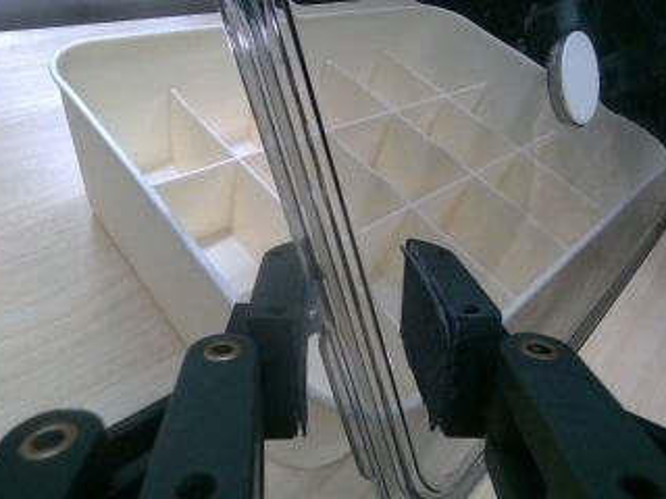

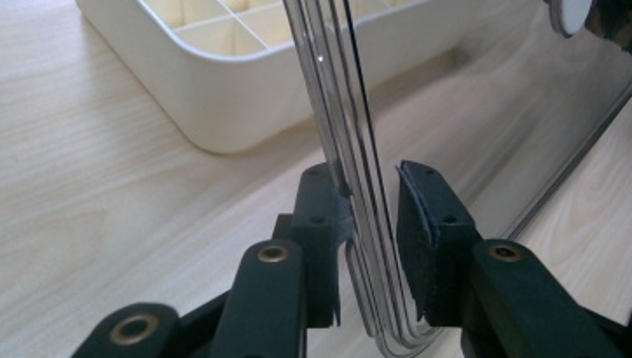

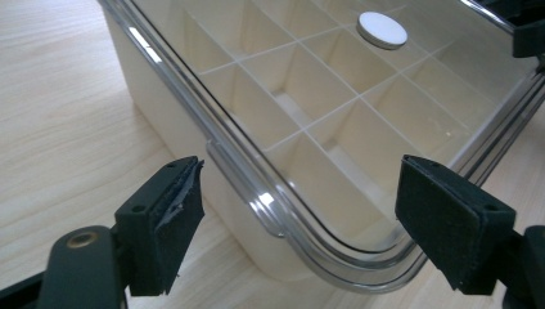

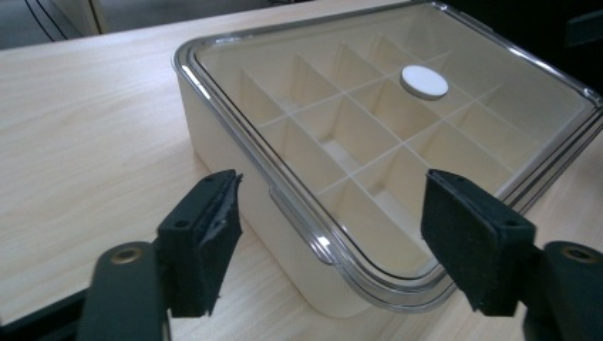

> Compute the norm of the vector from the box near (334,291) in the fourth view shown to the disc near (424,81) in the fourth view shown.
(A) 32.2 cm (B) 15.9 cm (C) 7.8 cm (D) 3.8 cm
(B) 15.9 cm
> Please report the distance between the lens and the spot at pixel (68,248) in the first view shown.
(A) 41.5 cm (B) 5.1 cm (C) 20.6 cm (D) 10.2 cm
(C) 20.6 cm
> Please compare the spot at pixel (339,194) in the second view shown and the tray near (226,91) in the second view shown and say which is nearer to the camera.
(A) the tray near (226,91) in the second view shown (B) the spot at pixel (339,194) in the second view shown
(B) the spot at pixel (339,194) in the second view shown
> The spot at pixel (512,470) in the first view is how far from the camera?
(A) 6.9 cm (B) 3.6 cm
(A) 6.9 cm
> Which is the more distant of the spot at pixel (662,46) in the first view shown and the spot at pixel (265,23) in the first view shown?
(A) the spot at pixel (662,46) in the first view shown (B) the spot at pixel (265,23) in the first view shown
(A) the spot at pixel (662,46) in the first view shown
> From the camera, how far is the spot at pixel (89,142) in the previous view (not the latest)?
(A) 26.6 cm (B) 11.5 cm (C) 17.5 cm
(C) 17.5 cm
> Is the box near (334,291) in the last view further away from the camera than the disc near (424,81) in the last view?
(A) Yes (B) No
(B) No
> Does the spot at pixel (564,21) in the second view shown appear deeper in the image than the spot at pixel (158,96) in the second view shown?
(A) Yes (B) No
(A) Yes
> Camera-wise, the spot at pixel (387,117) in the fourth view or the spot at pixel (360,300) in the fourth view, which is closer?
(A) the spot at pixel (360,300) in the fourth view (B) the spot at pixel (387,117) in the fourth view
(A) the spot at pixel (360,300) in the fourth view
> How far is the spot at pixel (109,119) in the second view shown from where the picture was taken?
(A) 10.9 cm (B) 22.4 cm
(B) 22.4 cm
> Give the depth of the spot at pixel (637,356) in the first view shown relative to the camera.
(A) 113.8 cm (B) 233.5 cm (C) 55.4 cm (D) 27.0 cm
(D) 27.0 cm
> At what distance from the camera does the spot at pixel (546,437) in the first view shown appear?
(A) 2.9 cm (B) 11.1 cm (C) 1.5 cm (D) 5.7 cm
(D) 5.7 cm
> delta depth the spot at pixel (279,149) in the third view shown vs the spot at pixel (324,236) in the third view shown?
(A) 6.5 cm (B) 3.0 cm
(A) 6.5 cm
